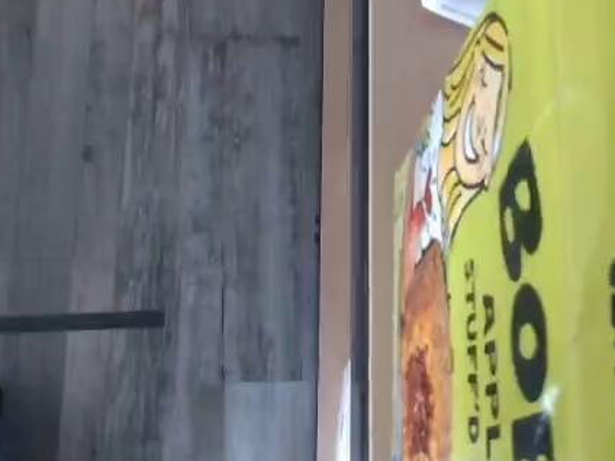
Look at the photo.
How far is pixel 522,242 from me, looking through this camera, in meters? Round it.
Roughly 0.14 m

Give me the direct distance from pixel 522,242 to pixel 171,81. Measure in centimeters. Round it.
Roughly 96 cm

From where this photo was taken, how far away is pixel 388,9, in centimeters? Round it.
Roughly 30 cm

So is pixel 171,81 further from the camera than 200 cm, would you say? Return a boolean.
False

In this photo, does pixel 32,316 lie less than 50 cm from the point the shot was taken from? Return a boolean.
False

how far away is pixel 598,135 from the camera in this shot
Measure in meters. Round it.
Roughly 0.12 m

